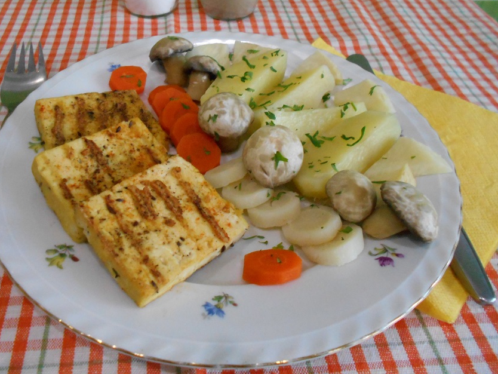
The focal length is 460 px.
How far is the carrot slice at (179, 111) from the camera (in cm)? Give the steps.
Endpoints: (161, 125), (194, 102)
Physical size ≈ 2.4 cm
Apparent size = √((194 − 161)² + (125 − 102)²) = 40 px
Depth = focal length × physical size / apparent size = 460 × 2.4 / 40 = 27.6 cm
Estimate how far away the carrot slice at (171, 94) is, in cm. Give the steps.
Endpoints: (151, 105), (184, 90)
Physical size ≈ 2.3 cm
Apparent size = √((184 − 151)² + (105 − 90)²) = 36 px
Depth = focal length × physical size / apparent size = 460 × 2.3 / 36 = 29.4 cm
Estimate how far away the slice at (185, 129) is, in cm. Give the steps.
Endpoints: (170, 137), (198, 119)
Physical size ≈ 1.9 cm
Apparent size = √((198 − 170)² + (137 − 119)²) = 33 px
Depth = focal length × physical size / apparent size = 460 × 1.9 / 33 = 26.5 cm
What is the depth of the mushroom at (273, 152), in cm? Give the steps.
Endpoints: (273, 125), (273, 188)
Physical size ≈ 3.2 cm
Apparent size = 188 − 125 = 63 px
Depth = focal length × physical size / apparent size = 460 × 3.2 / 63 = 23.4 cm
